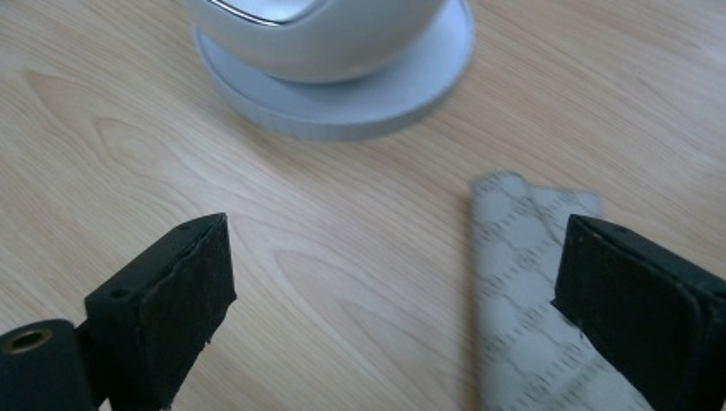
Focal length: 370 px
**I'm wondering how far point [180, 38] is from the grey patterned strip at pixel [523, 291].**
23.7 cm

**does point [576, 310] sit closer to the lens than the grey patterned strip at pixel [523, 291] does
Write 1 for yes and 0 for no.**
1

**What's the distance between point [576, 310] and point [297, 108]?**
15.5 cm

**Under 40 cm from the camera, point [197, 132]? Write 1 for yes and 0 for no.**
1

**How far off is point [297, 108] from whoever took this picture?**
19.3 cm

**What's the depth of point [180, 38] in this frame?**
22.8 cm

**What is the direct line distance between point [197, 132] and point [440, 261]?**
14.4 cm

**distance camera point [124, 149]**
19.3 cm

